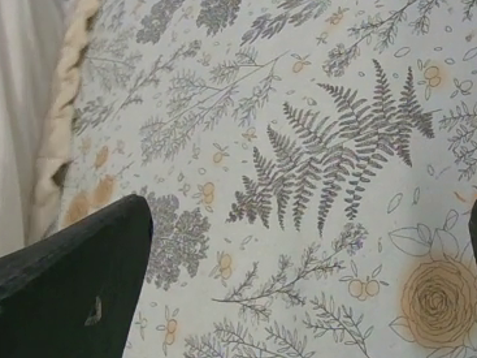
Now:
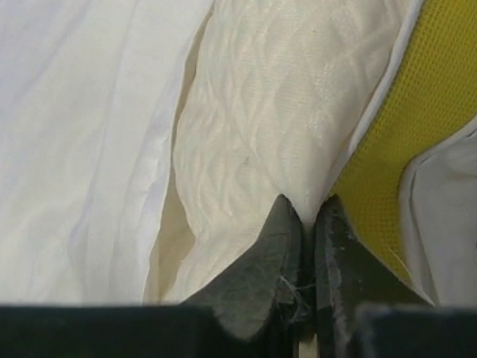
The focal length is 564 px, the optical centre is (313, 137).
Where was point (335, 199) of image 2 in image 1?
moved
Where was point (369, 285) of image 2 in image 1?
on the gripper
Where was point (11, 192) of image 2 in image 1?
out of view
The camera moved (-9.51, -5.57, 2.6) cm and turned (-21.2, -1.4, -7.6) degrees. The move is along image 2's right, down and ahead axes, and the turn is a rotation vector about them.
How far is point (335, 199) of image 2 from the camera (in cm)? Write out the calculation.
Match in image 1: it moved, so can't triangulate
Depth by eye ≈ 13.5 cm
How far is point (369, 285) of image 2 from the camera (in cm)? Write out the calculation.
Match in image 1: it moves with the camera, so can't triangulate
Depth by eye ≈ 8.6 cm
